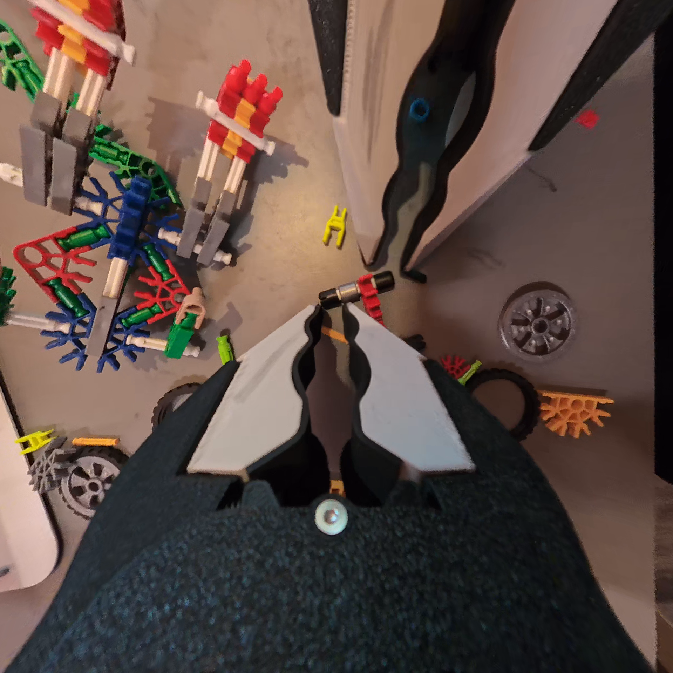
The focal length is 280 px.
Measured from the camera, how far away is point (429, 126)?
144 mm

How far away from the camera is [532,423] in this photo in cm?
15.6

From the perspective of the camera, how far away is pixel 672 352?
15.8 cm

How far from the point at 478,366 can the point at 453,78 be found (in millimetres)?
148

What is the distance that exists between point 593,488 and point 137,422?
0.894 ft

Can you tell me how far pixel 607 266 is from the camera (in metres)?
0.151

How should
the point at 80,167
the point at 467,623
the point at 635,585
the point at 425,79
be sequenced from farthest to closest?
the point at 635,585 → the point at 425,79 → the point at 80,167 → the point at 467,623

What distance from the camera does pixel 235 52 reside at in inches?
5.56

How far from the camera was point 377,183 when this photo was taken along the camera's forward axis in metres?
0.105

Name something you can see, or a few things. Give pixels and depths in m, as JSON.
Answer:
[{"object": "short rod", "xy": [349, 291], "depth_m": 0.146}, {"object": "red toothed connector strip", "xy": [369, 300], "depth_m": 0.140}, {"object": "black tyre", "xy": [509, 400], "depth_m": 0.162}, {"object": "small orange rod", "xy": [335, 335], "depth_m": 0.158}, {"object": "orange fan connector", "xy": [575, 411], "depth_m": 0.156}, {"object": "grey wheel hub", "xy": [539, 324], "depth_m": 0.155}]

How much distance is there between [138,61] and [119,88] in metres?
0.017

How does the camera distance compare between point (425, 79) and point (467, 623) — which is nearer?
point (467, 623)

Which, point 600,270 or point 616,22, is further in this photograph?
point 600,270

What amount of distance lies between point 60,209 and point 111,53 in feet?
0.197

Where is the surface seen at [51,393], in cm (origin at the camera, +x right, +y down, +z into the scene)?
(-16.7, 3.3, 16.5)

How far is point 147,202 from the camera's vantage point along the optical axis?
4.89 inches

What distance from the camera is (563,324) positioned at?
0.152 meters

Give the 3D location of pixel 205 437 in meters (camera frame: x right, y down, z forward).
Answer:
(-0.032, 0.025, 0.070)
